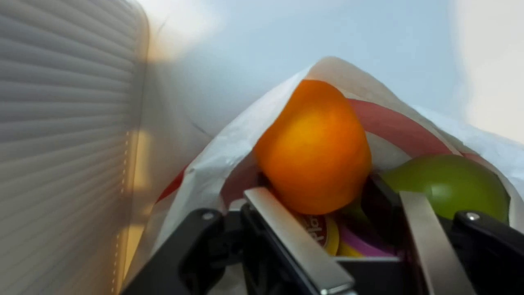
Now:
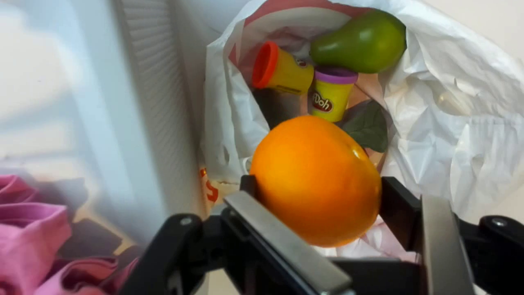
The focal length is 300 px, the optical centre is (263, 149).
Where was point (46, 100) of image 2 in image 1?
out of view
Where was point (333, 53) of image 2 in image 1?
hidden
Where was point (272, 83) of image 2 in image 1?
hidden
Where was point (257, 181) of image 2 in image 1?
on the gripper
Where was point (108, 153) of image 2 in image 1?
out of view
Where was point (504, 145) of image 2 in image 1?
out of view
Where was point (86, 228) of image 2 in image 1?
out of view
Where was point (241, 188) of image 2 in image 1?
on the gripper
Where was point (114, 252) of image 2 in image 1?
out of view
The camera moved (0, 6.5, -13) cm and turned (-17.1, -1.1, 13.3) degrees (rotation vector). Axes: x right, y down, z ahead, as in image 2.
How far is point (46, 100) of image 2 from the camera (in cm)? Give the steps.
Match in image 1: out of view, so can't triangulate
Depth by eye ≈ 18.7 cm
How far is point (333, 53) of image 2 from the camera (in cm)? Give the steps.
Match in image 1: hidden, so can't triangulate
Depth by eye ≈ 31.4 cm
